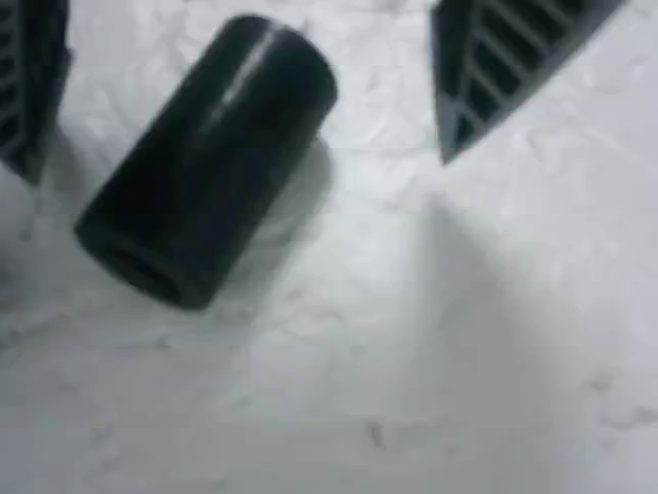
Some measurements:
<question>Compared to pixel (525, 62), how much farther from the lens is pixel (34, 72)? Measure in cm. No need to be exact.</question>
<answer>2</answer>
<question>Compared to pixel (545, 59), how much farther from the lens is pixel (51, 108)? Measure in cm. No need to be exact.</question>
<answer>4</answer>
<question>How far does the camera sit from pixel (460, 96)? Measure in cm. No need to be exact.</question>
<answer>8</answer>
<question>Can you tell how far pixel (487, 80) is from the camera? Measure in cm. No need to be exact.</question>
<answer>8</answer>
